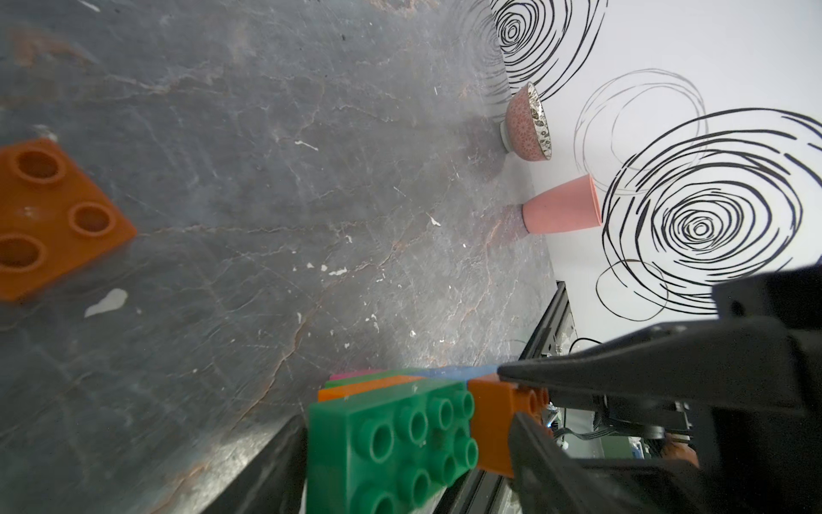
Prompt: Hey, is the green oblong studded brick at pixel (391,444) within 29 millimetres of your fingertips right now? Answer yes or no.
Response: yes

